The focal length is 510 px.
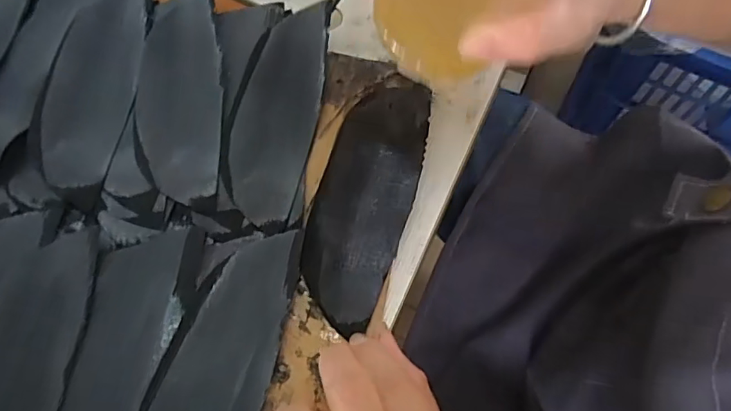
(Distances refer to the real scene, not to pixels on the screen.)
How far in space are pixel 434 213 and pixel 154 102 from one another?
0.161 meters

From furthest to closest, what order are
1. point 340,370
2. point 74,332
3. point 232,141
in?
point 232,141 → point 74,332 → point 340,370

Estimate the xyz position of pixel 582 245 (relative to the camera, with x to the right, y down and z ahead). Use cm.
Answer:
(17.2, 3.2, 40.6)

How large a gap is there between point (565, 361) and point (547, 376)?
2.1cm

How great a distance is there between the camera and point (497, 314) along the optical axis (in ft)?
1.437

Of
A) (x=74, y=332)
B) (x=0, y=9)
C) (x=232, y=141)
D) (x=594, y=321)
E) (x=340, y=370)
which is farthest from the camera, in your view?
(x=594, y=321)

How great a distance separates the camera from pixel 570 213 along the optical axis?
41.6 cm

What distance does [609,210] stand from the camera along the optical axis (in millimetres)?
409

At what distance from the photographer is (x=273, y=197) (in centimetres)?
26.2

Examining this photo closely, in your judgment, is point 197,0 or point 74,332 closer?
point 74,332

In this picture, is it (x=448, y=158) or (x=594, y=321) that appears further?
(x=594, y=321)

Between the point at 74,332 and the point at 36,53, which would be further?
the point at 36,53

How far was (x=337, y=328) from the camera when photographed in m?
0.239

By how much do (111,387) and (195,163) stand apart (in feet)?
0.363

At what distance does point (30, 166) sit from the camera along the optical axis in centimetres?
26.0

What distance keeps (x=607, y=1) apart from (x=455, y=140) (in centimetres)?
10.7

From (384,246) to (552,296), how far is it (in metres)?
0.215

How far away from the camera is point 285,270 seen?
0.248 metres

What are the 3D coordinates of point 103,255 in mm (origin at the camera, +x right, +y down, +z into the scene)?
(-124, 23, 244)

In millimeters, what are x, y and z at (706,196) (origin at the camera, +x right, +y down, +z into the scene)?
(190, -5, 285)

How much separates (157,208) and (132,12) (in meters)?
0.127

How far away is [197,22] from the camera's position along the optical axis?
296 millimetres

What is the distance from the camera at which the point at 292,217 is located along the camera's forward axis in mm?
258
